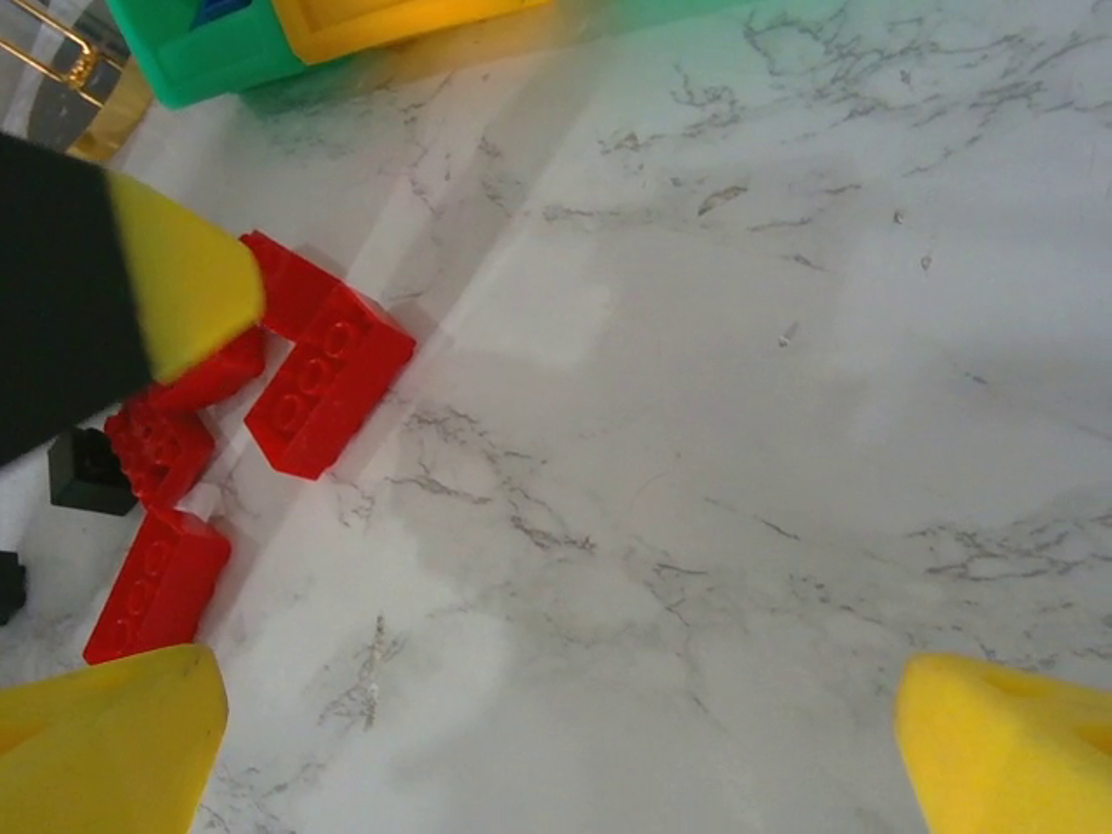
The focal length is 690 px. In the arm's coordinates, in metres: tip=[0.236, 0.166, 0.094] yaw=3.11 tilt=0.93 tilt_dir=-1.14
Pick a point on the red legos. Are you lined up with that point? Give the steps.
Red legos: at (330, 374)
Spot straight below the gripper: (744, 687)
Error right in the image: about -0.127 m
Error up in the image: about 0.101 m
Image right, in the arm's axes = (cos(yaw), sin(yaw)) = (cos(3.11), sin(3.11)) = (-1.000, 0.032)
Image up, in the arm's axes = (-sin(yaw), cos(yaw)) = (-0.032, -1.000)
Move = error right * image right + error up * image up = -0.127 * (-1.000, 0.032) + 0.101 * (-0.032, -1.000) = (0.124, -0.105) m
New position = tip + move = (0.236, 0.166) + (0.124, -0.105) = (0.360, 0.061) m
Length of the move = sqrt(0.124^2 + (-0.105)^2) = 0.162 m
Lined up (within 0.02 m)? 0.162 >= 0.02, so no
